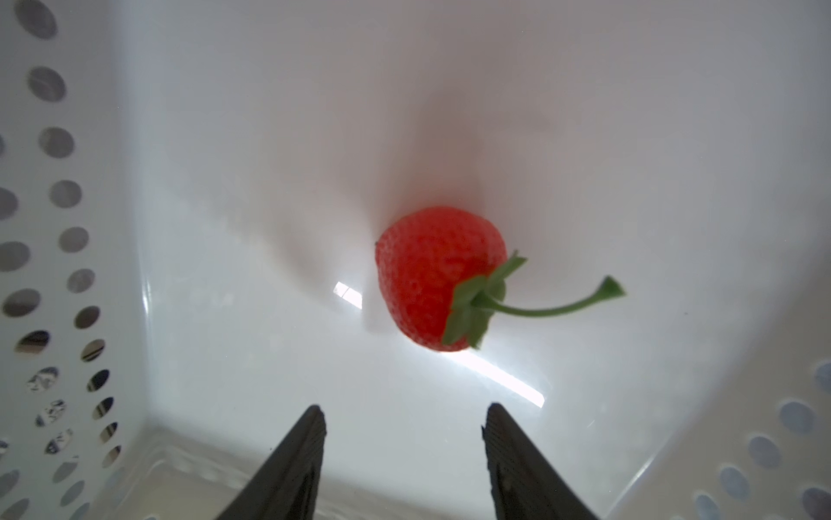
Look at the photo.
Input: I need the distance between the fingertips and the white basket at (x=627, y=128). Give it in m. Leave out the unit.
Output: 0.108
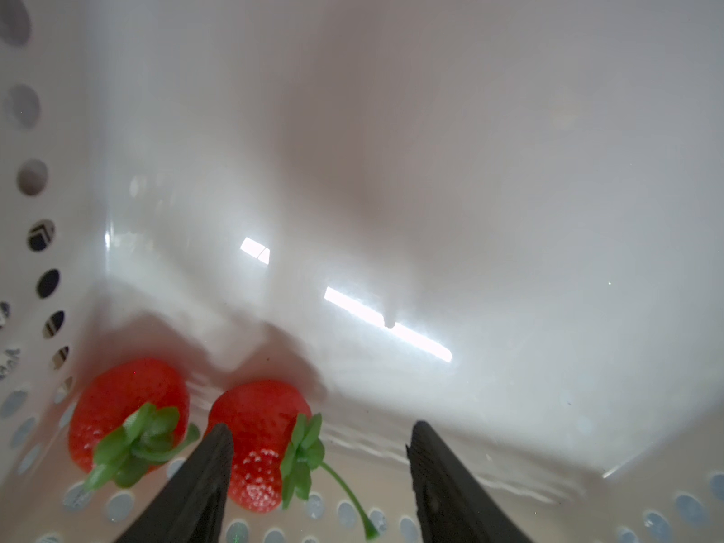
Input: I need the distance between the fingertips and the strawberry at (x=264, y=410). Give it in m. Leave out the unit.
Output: 0.027
